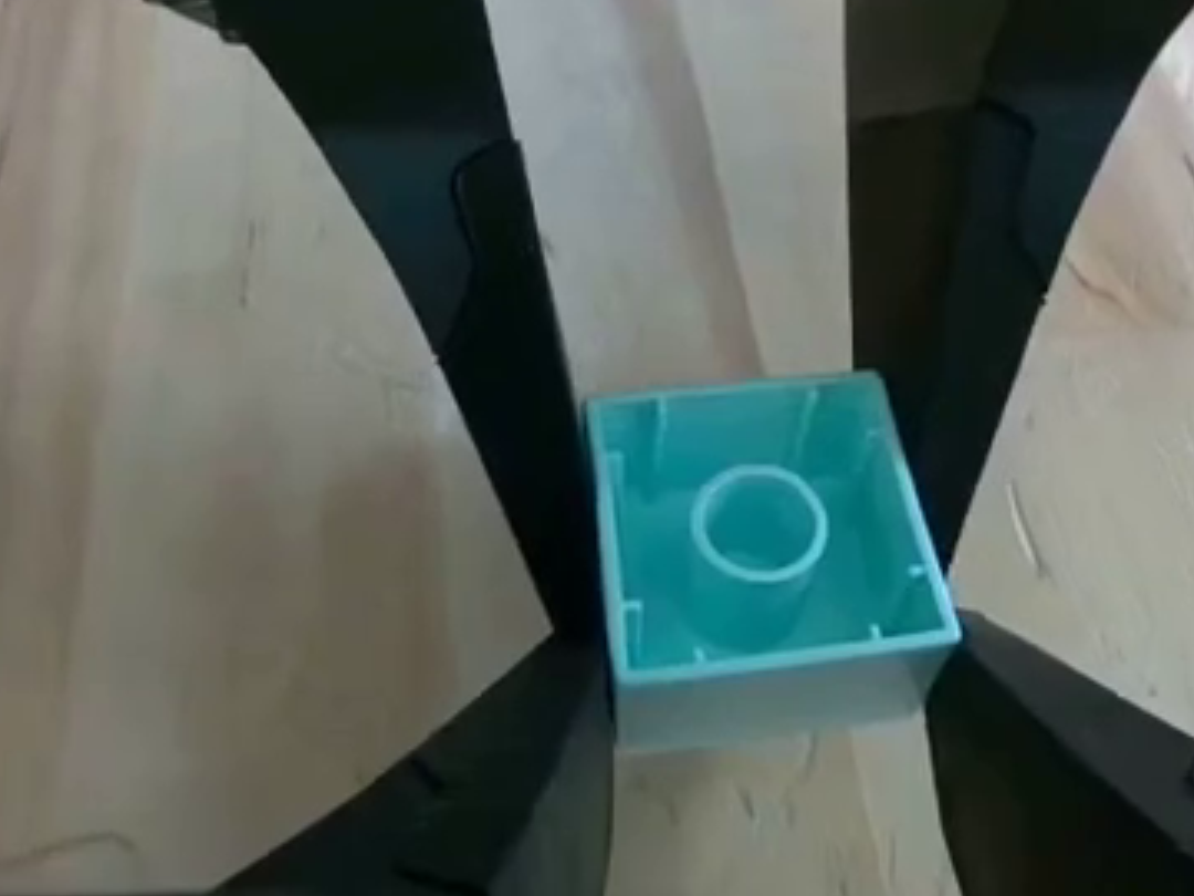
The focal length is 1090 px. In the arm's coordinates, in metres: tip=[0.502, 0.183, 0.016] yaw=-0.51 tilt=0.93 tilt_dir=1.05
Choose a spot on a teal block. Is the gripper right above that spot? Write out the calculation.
Teal block: at (777, 595)
Where the gripper would land: (791, 680)
Error right in the picture ≈ -0.003 m
Error up in the picture ≈ 0.003 m
Picture right, in the arm's axes = (cos(yaw), sin(yaw)) = (cos(-0.51), sin(-0.51)) = (0.873, -0.488)
Picture up, in the arm's axes = (-sin(yaw), cos(yaw)) = (0.488, 0.873)
Move = error right × picture right + error up × picture up = -0.003 × (0.873, -0.488) + 0.003 × (0.488, 0.873) = (-0.001, 0.004) m
Target = tip + move = (0.502, 0.183) + (-0.001, 0.004) = (0.501, 0.187) m
Length of the move = √((-0.001)² + 0.004²) = 0.004 m
Lined up (within 0.02 m)? 0.004 < 0.02, so yes
